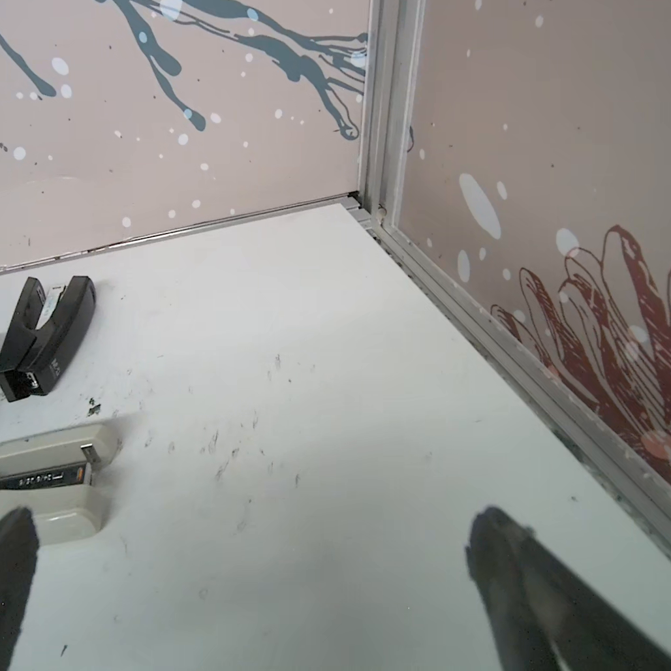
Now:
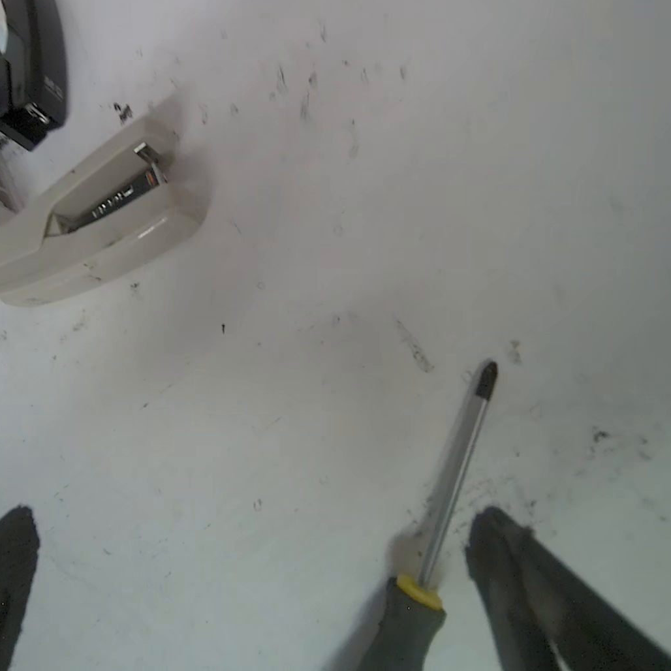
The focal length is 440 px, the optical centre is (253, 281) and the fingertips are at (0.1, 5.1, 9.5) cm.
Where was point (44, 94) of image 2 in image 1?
[46, 370]
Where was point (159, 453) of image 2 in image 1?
out of view
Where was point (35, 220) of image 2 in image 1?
out of view
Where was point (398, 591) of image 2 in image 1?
out of view
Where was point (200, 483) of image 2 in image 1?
out of view
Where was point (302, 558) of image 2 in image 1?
out of view
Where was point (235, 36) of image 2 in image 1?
[197, 395]
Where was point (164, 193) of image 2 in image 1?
[82, 493]
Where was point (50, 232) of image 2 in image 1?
out of view
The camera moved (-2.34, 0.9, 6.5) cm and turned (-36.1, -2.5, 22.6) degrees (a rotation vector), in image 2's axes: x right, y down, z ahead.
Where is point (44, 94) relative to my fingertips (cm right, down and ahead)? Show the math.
Match in image 1: (46, 370)
Lens distortion: small, but non-square pixels can throw off triangulation
Depth by eye ~ 23.4 cm
Right of the camera ~ -11.2 cm
Down from the camera ~ -9.2 cm
Offset = (right, down, depth) - fingertips = (-11.2, -9.2, 23.4) - (0.1, 5.1, 9.5) = (-11.3, -14.3, 13.9) cm
Is that point where the fingertips would close? no
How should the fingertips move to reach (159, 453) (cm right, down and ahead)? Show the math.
Match in image 1: out of view, so can't triangulate
Depth by eye ~ 19.3 cm
Right of the camera ~ -4.1 cm
Down from the camera ~ 7.1 cm
Offset = (right, down, depth) - fingertips = (-4.1, 7.1, 19.3) - (0.1, 5.1, 9.5) = (-4.2, 2.0, 9.8) cm
Is that point where the fingertips would close? no
